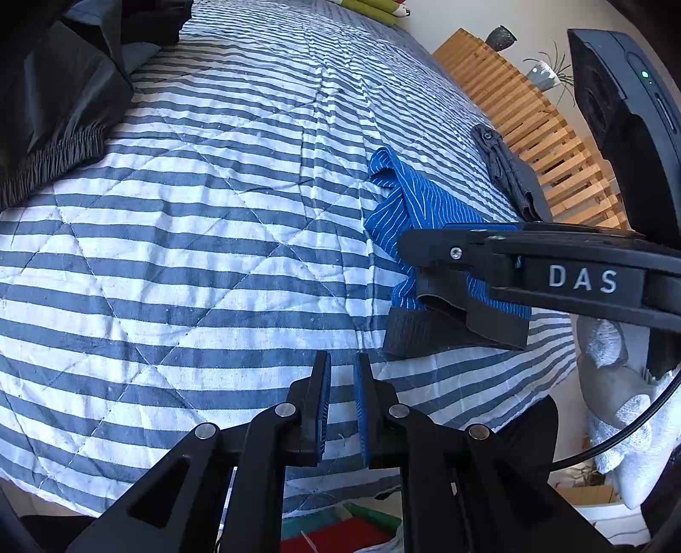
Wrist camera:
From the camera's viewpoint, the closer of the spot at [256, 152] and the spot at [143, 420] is the spot at [143, 420].
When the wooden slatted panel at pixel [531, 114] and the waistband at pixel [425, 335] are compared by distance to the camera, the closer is the waistband.
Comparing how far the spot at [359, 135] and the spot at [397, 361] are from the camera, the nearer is the spot at [397, 361].
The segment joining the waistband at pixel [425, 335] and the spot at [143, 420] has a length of 169 millimeters.
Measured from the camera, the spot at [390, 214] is 186 millimeters away.
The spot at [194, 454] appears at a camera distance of 55 millimeters.
